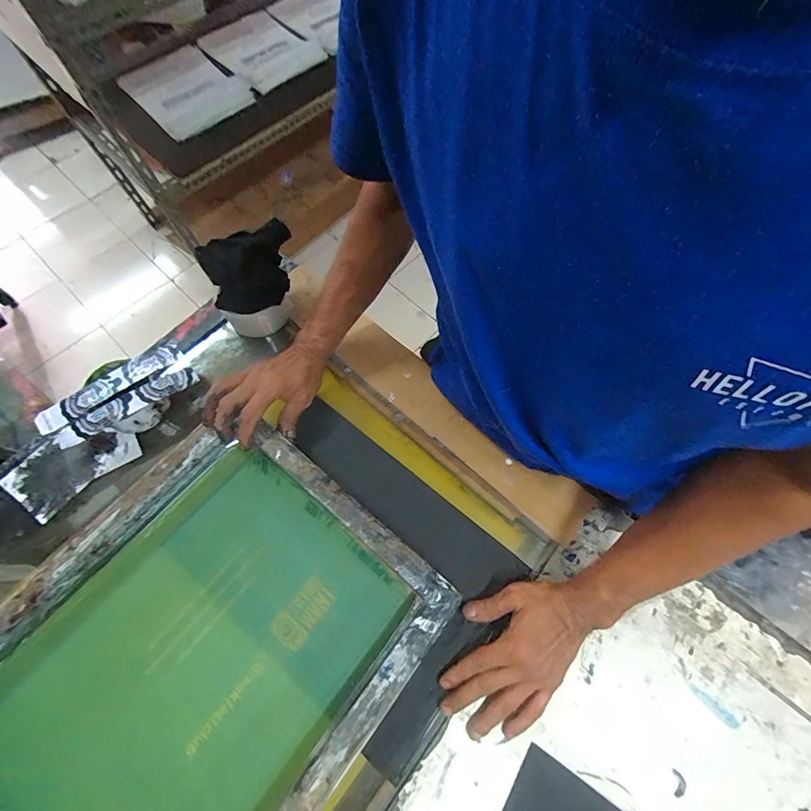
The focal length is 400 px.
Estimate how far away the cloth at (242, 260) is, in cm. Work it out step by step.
Edges: (198, 264), (290, 232)
Real size: about 12.9 cm
Size in pixels = sqrt((290 - 198)^2 + (264 - 232)^2) = 97 px
Distance = focal length * real size / size in pixels = 400 * 12.9 / 97 = 53.2 cm
